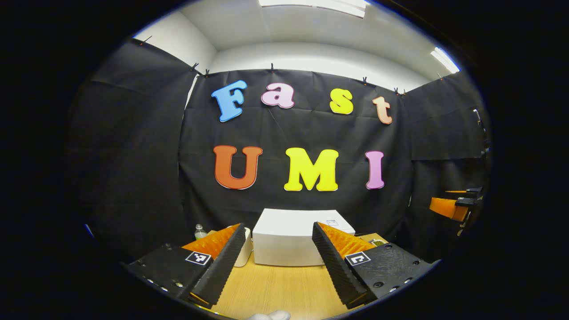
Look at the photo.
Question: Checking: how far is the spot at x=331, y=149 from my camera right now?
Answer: 85.9 cm

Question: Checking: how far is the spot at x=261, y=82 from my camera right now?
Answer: 84.8 cm

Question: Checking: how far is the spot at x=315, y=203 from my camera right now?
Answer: 82.8 cm

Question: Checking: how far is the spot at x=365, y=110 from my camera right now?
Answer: 87.4 cm

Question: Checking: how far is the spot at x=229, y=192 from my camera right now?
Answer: 78.8 cm

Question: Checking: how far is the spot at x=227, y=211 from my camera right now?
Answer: 77.6 cm

